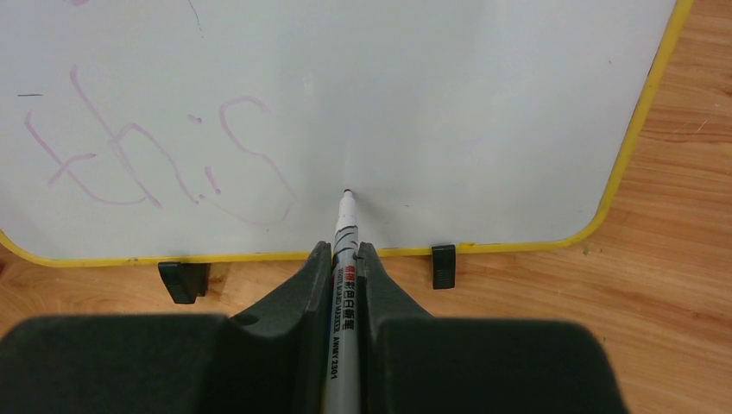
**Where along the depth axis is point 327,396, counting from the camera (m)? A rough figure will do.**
The camera sees point 327,396 at a depth of 0.08 m.

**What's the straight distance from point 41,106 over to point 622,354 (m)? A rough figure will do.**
The distance of point 41,106 from point 622,354 is about 0.33 m.

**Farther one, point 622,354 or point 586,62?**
When point 622,354 and point 586,62 are compared by camera distance, the farther is point 622,354.

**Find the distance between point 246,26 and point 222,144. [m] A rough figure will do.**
In the real scene, point 246,26 and point 222,144 are separated by 0.06 m, point to point.

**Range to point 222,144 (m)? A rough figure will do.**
In this image, the depth of point 222,144 is roughly 0.18 m.

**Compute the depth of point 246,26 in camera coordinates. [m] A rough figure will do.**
The camera sees point 246,26 at a depth of 0.15 m.

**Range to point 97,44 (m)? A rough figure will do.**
Looking through the camera, point 97,44 is about 0.15 m away.

